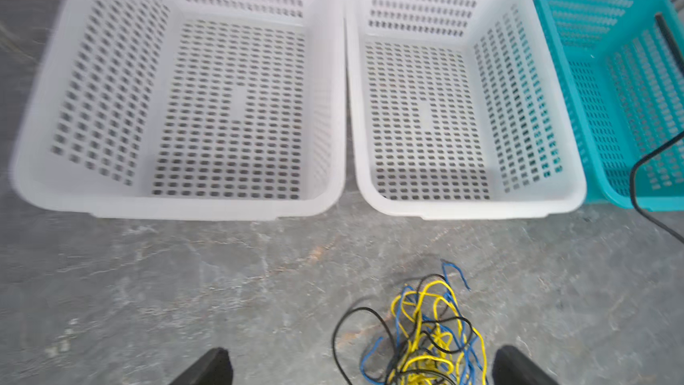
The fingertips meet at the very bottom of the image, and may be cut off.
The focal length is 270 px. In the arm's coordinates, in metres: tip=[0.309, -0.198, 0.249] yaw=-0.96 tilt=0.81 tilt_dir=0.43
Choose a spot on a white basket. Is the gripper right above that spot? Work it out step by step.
White basket: pixel (462, 134)
Spot straight below the gripper: (317, 326)
Gap right in the picture ≈ 0.210 m
Gap up in the picture ≈ 0.256 m
Picture right, in the arm's axes = (cos(yaw), sin(yaw)) = (cos(-0.96), sin(-0.96)) = (0.574, -0.819)
Picture up, in the arm's axes = (-sin(yaw), cos(yaw)) = (0.819, 0.574)
Move = gap right × picture right + gap up × picture up = 0.210 × (0.574, -0.819) + 0.256 × (0.819, 0.574) = (0.330, -0.025) m
Goal = tip + move = (0.309, -0.198) + (0.330, -0.025) = (0.639, -0.223) m
Distance to move = √(0.330² + (-0.025)²) = 0.331 m
Lined up (within 0.02 m)? 0.331 ≥ 0.02, so no
